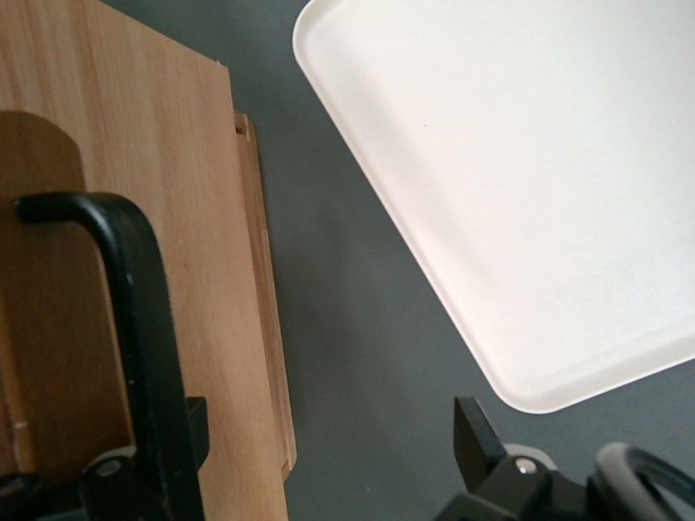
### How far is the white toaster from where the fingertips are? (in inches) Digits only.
not found

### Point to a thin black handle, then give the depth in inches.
column 139, row 315, 3.9 inches

